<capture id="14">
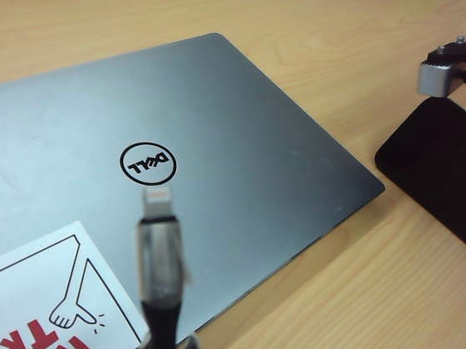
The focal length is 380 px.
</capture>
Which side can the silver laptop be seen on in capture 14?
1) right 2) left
2
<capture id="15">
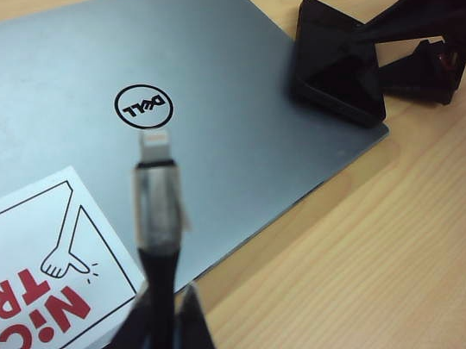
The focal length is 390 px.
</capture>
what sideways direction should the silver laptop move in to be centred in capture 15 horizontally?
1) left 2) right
2
